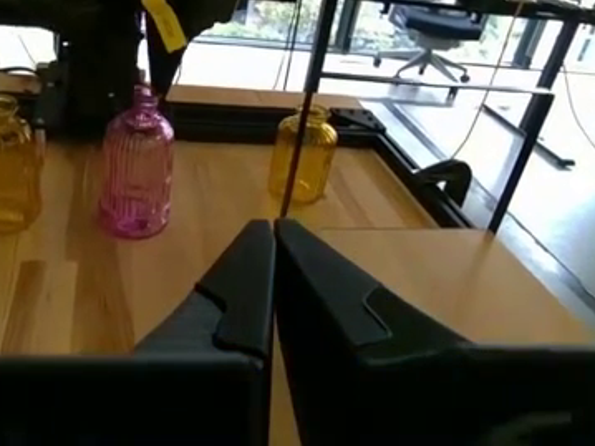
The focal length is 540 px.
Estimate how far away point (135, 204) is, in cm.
47.7
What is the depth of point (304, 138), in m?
0.540
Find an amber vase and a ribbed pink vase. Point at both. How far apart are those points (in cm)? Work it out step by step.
Amber vase: pixel (2, 151), depth: about 43.4 cm
Ribbed pink vase: pixel (138, 141), depth: about 45.3 cm
Gap in the image plane: about 10.7 cm
Depth gap = 45.3 - 43.4 = 1.9 cm
Distance = sqrt(gap in the image plane^2 + depth gap^2) = sqrt(10.7^2 + 1.9^2) = 10.9 cm
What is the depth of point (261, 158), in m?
0.646
